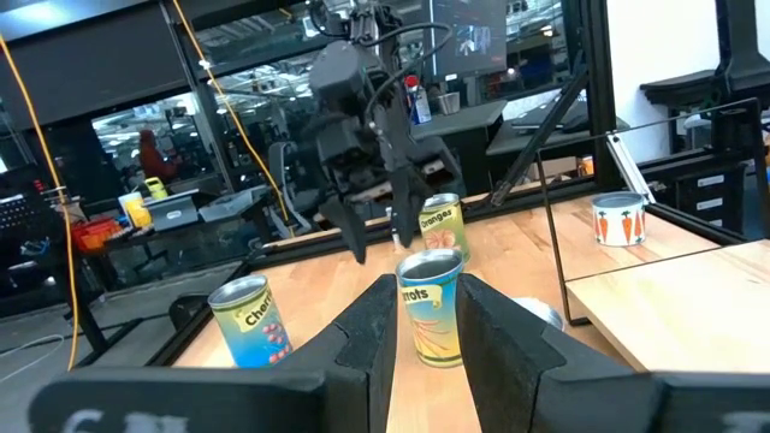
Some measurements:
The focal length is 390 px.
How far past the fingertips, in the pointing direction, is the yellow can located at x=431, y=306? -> I'd say 20.4cm.
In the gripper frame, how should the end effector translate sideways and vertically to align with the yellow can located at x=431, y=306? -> Move 2.7cm right and 13.5cm down.
